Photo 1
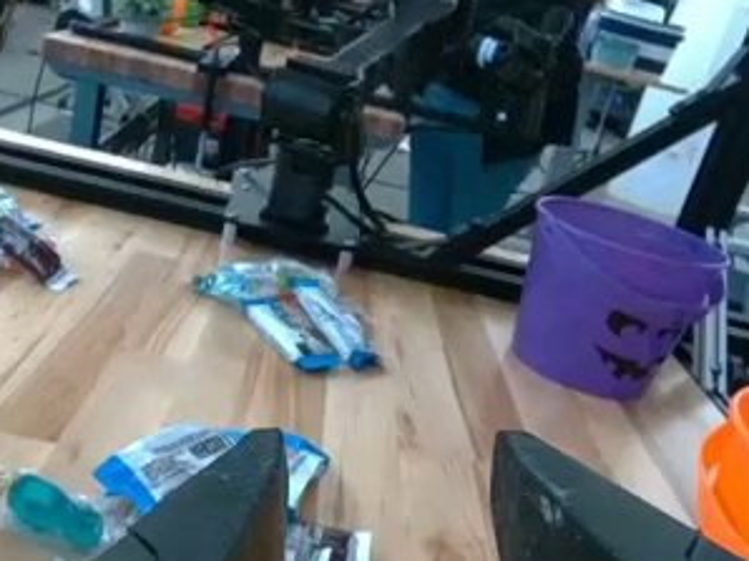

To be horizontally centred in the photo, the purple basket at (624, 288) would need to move left.
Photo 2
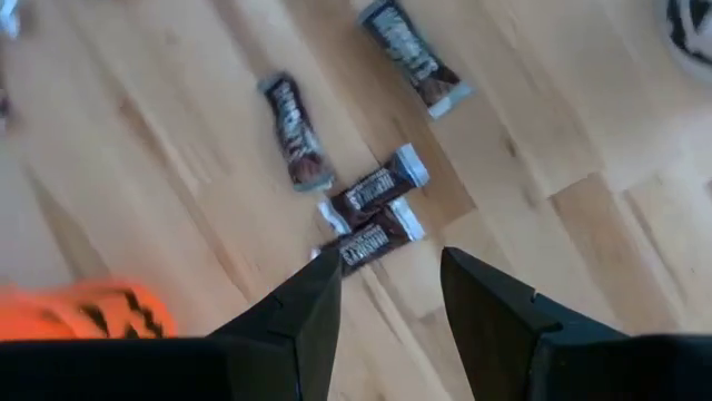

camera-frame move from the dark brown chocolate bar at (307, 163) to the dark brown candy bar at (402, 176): 2.5 inches to the right, 0.4 inches down and 0.3 inches back
